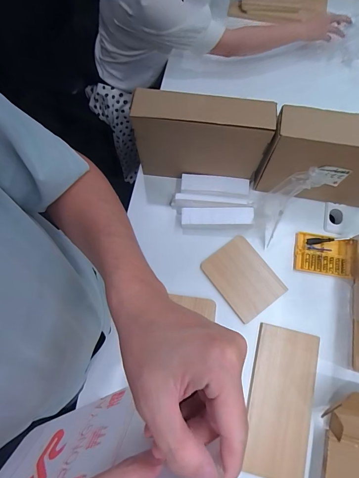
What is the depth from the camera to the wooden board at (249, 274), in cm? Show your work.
Opposite edges: (219, 248), (266, 308)
Real size parallel to the image plane ≈ 21.4 cm
Size in the image = √((266 - 219)² + (308 - 248)²) = 76 px
Focal length ≈ 290 px
Depth = focal length × real size / size in the image = 290 × 21.4 / 76 = 81.7 cm
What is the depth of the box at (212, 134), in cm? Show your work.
Opposite edges: (130, 117), (274, 132)
Real size parallel to the image plane ≈ 37.3 cm
Size in the image = √((274 - 130)² + (132 - 117)²) = 145 px
Depth = focal length × real size / size in the image = 290 × 37.3 / 145 = 74.6 cm
